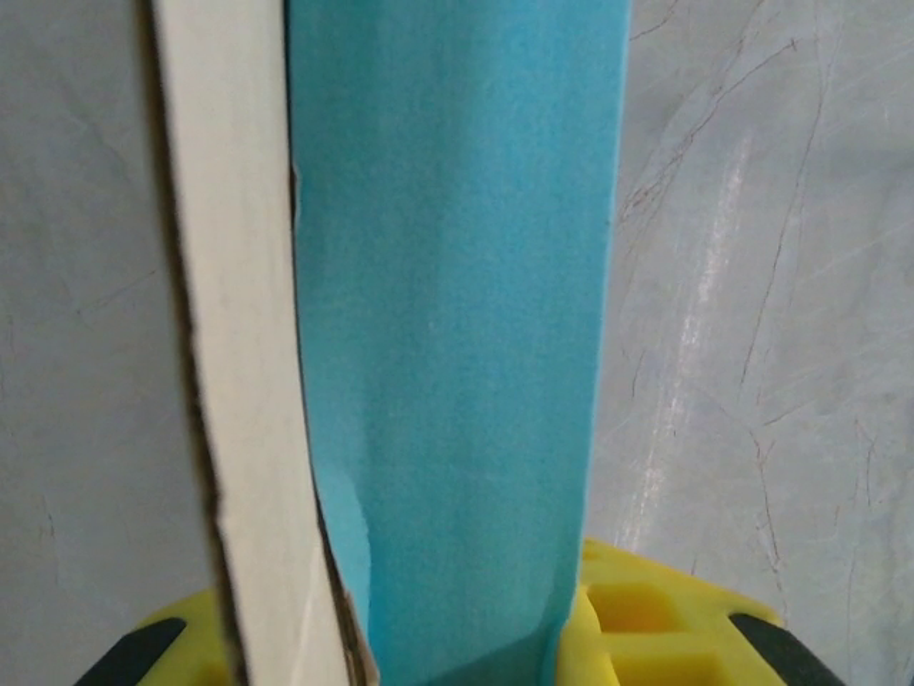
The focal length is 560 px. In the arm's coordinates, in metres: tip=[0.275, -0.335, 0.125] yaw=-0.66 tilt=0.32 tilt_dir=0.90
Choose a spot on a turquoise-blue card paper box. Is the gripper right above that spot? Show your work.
Turquoise-blue card paper box: at (457, 286)
Going straight down, the gripper lands at: (450, 405)
Error right in the image ≈ 0.000 m
Error up in the image ≈ 0.046 m
Image right, in the arm's axes = (cos(yaw), sin(yaw)) = (cos(-0.66), sin(-0.66)) = (0.790, -0.613)
Image up, in the arm's axes = (-sin(yaw), cos(yaw)) = (0.613, 0.790)
Move = error right · image right + error up · image up = 0.000 · (0.790, -0.613) + 0.046 · (0.613, 0.790) = (0.028, 0.036) m
Target = tip + move = (0.275, -0.335) + (0.028, 0.036) = (0.303, -0.299) m
Length of the move = √(0.028² + 0.036²) = 0.046 m
Lined up (within 0.02 m)? 0.046 ≥ 0.02, so no
